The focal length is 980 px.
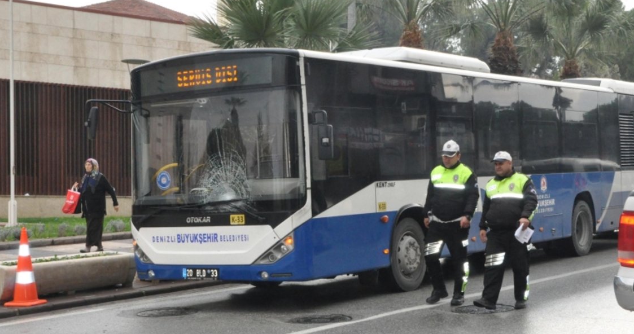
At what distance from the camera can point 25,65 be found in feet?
89.3

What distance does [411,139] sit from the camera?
12.6 m

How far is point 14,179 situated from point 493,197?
58.0 ft

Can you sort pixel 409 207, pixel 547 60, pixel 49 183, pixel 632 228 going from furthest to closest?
1. pixel 547 60
2. pixel 49 183
3. pixel 409 207
4. pixel 632 228

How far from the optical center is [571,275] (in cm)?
1386

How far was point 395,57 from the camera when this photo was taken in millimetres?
13202

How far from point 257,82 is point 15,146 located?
1752 centimetres

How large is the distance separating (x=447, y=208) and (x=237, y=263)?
94.8 inches

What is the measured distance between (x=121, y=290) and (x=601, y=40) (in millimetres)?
19943

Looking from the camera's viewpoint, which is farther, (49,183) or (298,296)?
(49,183)

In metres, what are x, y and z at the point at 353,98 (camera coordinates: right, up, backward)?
(0.43, 0.81, -11.65)

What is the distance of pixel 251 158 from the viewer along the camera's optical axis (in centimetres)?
1084

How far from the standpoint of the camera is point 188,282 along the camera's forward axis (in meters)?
13.8

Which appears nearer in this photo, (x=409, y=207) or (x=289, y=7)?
(x=409, y=207)

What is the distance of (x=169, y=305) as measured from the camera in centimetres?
1186

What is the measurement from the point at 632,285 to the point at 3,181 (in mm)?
22084

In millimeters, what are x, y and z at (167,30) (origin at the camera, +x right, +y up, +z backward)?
(-4653, 4258, -30629)

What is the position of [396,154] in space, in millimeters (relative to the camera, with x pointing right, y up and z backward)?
(990, 152, -12325)

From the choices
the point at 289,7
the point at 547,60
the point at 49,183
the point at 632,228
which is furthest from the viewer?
the point at 547,60

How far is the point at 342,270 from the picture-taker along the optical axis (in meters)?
11.3

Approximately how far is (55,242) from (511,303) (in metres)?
11.4

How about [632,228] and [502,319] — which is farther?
[502,319]

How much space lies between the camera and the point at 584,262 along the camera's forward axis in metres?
16.0
